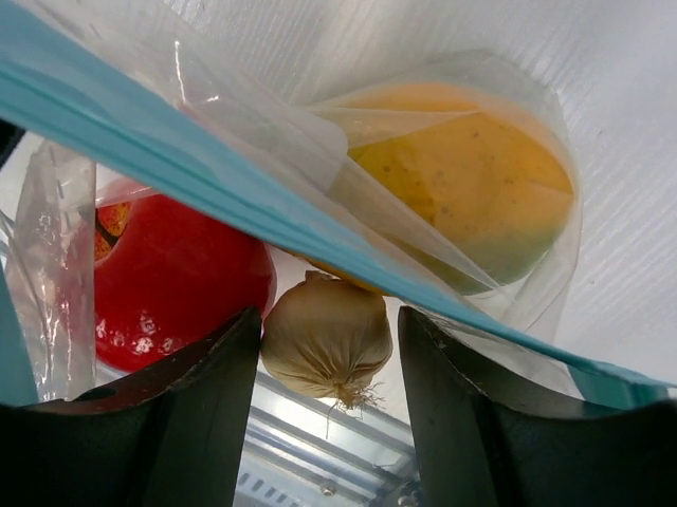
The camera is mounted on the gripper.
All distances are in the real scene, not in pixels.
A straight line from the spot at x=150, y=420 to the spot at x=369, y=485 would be twenty-five centimetres long.
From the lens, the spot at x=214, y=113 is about seventeen centimetres away.
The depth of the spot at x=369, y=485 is twenty-seven centimetres.
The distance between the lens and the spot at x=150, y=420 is six centimetres.
